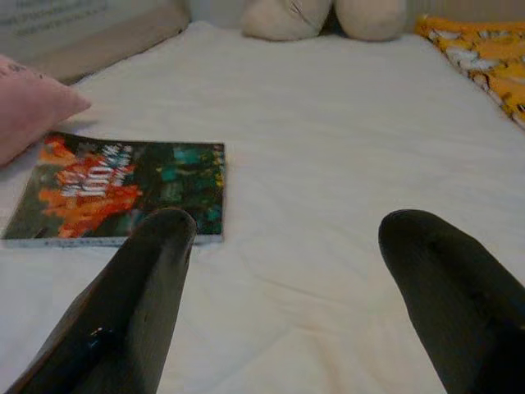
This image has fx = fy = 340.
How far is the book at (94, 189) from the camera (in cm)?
32.6
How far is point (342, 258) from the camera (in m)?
0.290
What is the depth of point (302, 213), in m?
0.337
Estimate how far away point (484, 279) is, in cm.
6.5
